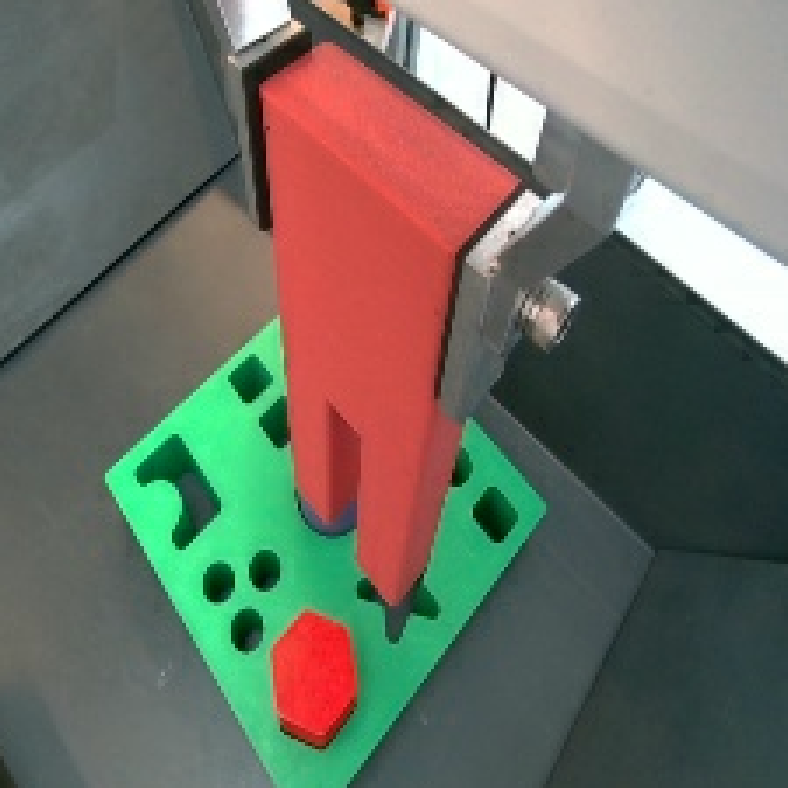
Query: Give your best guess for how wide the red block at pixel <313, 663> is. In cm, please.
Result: Approximately 4.4 cm
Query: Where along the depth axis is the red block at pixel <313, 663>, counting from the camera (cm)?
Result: Approximately 30.1 cm
